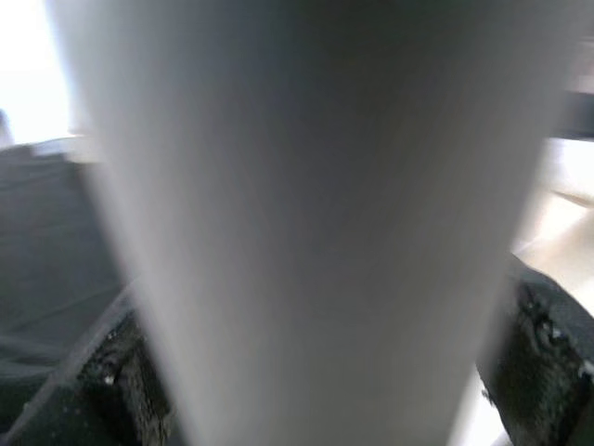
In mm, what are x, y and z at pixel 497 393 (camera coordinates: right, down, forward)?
(37, 32, 69)

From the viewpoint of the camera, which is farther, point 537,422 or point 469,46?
point 537,422

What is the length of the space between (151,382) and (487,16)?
0.071 m

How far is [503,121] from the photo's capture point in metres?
0.040

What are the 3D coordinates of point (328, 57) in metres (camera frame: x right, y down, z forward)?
(0.003, -0.016, 0.036)

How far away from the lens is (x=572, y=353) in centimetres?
5.7

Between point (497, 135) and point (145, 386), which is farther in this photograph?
point (145, 386)

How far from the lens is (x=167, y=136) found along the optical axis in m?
0.042

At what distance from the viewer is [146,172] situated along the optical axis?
0.045 m

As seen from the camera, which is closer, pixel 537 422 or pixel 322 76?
pixel 322 76

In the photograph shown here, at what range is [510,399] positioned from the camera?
6.7cm

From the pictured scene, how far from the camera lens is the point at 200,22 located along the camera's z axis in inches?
1.43

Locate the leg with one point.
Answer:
[306, 223]

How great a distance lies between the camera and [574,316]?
61 mm

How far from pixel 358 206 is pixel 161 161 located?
2.4 centimetres

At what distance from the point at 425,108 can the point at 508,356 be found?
0.052m

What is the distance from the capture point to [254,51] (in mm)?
37

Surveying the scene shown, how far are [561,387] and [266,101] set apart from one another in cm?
6.2
